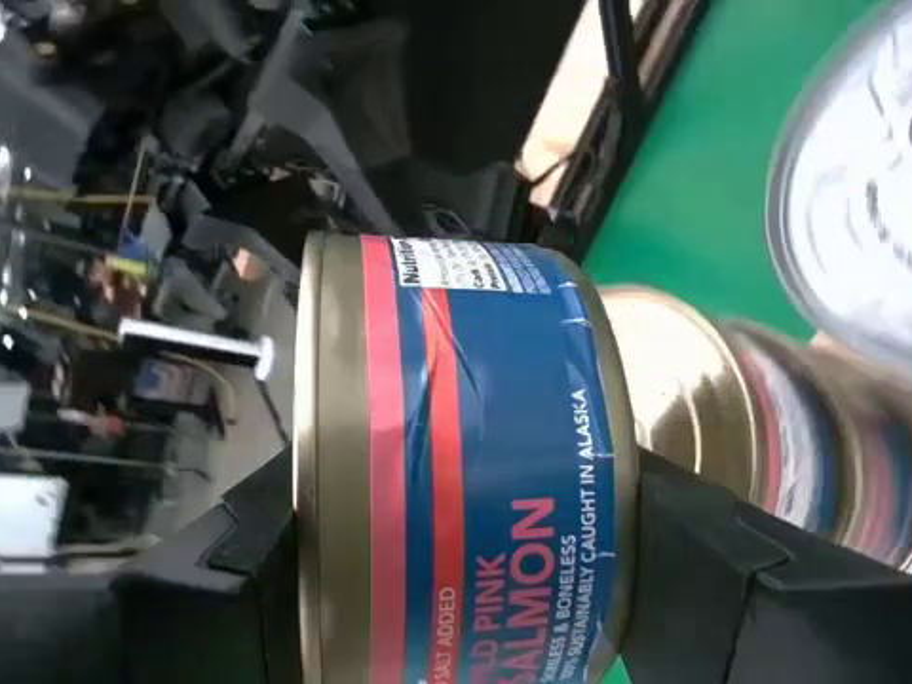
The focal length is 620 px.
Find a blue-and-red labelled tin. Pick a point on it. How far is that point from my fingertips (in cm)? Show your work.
Where the fingertips would meet: at (454, 456), depth ≈ 11.0 cm
Blue-and-red labelled tin: at (464, 449), depth ≈ 7.5 cm
Ahead = object depth - fingertip depth = 7.5 - 11.0 = -3.5 cm
Right of the fingertips ≈ -0.2 cm
Down from the fingertips ≈ -0.7 cm
Straight-line distance = √(ahead² + right² + down²) = √((-3.5)² + (-0.2)² + (-0.7)²) = 3.6 cm
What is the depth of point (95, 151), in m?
0.196
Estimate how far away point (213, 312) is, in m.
4.859
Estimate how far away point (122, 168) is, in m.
0.224
